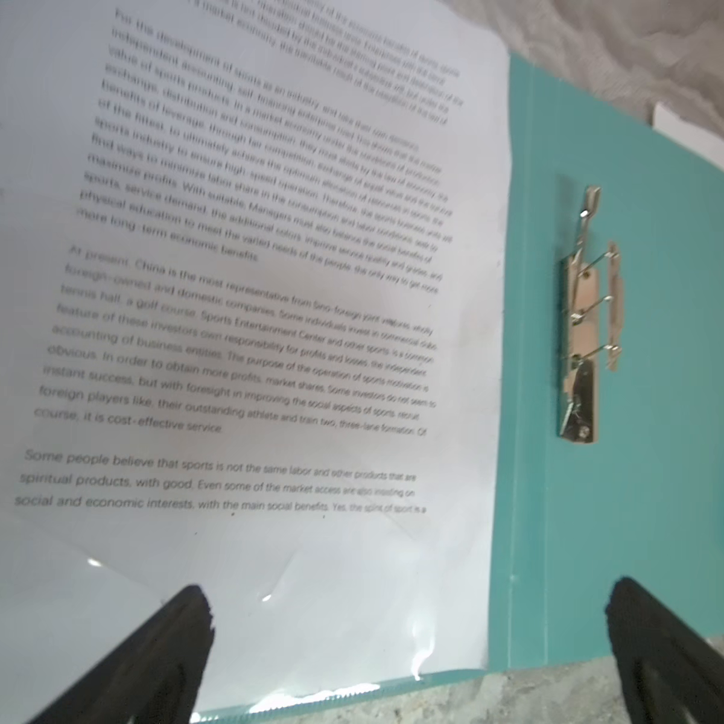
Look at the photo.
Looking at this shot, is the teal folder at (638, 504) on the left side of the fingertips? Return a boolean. false
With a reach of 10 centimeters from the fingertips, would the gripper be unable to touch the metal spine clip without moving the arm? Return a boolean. true
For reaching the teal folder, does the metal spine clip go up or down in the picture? down
